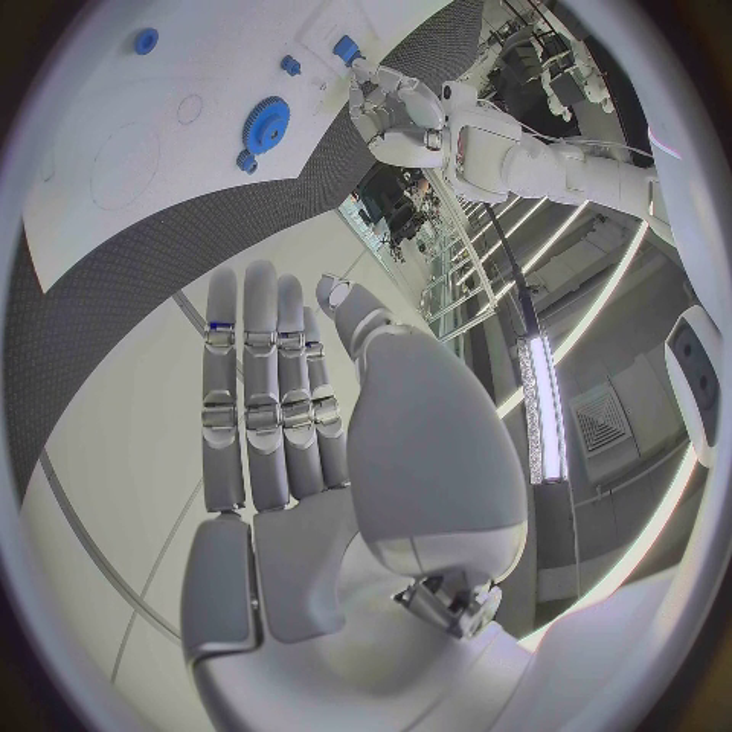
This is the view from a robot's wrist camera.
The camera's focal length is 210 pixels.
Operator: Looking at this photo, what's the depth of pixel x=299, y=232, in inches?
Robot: 46.5in
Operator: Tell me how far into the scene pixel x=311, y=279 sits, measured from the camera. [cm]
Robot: 119.3cm
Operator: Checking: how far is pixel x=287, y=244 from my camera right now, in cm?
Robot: 114.6cm
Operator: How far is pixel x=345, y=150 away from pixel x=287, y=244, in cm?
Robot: 92.8cm
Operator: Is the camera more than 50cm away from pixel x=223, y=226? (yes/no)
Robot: no
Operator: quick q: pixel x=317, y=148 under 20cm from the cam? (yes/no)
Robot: no
